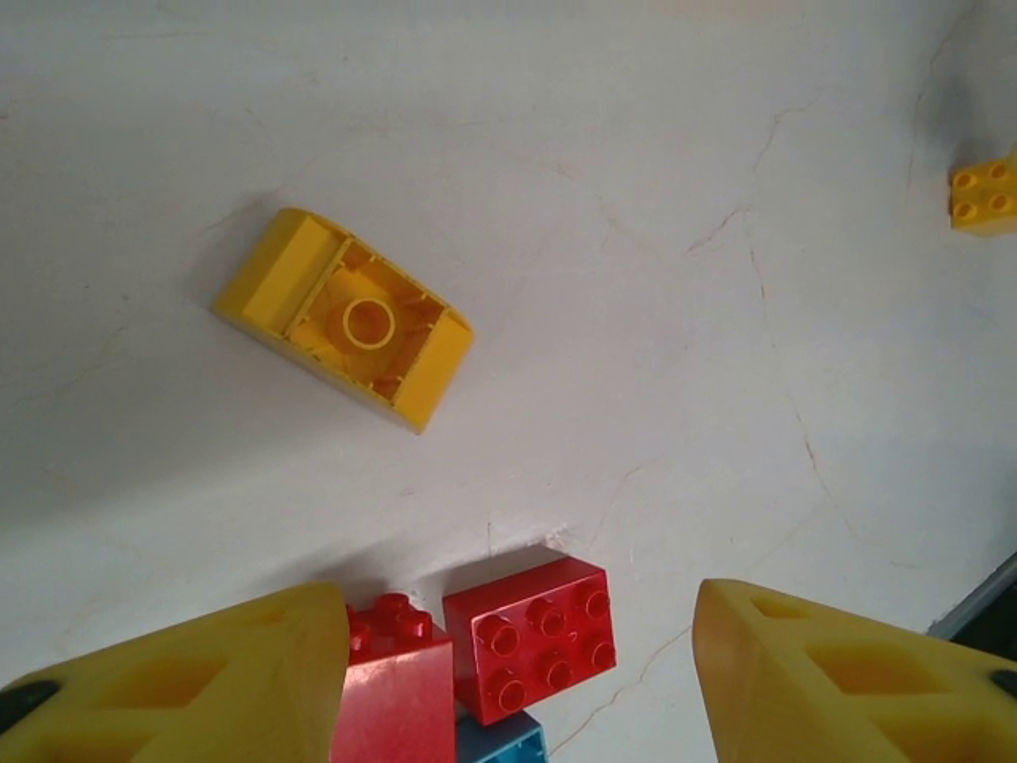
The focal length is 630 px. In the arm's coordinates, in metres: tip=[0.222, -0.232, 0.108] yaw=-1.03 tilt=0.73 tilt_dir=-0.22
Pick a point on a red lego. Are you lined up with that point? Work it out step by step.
Red lego: at (531, 635)
Spot straight below the gripper: (345, 524)
Offset right in the image: about 0.049 m
Offset up in the image: about -0.034 m
Image right, in the arm's axes = (cos(yaw), sin(yaw)) = (cos(-1.03), sin(-1.03)) = (0.515, -0.857)
Image up, in the arm's axes = (-sin(yaw), cos(yaw)) = (0.857, 0.515)
Move = offset right * image right + offset up * image up = 0.049 * (0.515, -0.857) + (-0.034) * (0.857, 0.515) = (-0.004, -0.060) m
New position = tip + move = (0.222, -0.232) + (-0.004, -0.060) = (0.218, -0.292) m
Length of the move = sqrt((-0.004)^2 + (-0.060)^2) = 0.060 m
Lined up (within 0.02 m)? 0.060 >= 0.02, so no
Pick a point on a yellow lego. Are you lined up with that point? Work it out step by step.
Yellow lego: at (315, 293)
Spot straight below the gripper: (345, 524)
Offset right in the image: about -0.014 m
Offset up in the image: about 0.058 m
Image right, in the arm's axes = (cos(yaw), sin(yaw)) = (cos(-1.03), sin(-1.03)) = (0.515, -0.857)
Image up, in the arm's axes = (-sin(yaw), cos(yaw)) = (0.857, 0.515)
Move = offset right * image right + offset up * image up = -0.014 * (0.515, -0.857) + 0.058 * (0.857, 0.515) = (0.042, 0.042) m
New position = tip + move = (0.222, -0.232) + (0.042, 0.042) = (0.264, -0.190) m
Length of the move = sqrt(0.042^2 + 0.042^2) = 0.059 m
Lined up (within 0.02 m)? 0.059 >= 0.02, so no
